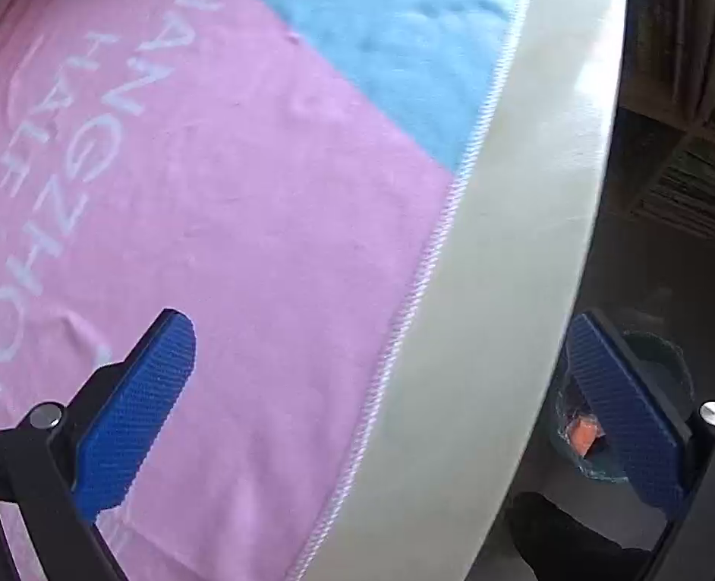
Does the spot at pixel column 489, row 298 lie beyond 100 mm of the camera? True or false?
true

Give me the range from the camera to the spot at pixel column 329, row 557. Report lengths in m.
about 0.189 m

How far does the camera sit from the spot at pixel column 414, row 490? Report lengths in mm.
about 193 mm

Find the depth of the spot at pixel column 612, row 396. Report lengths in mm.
about 90 mm

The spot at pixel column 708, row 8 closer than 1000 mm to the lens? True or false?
true

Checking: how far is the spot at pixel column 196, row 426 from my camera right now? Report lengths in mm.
about 210 mm

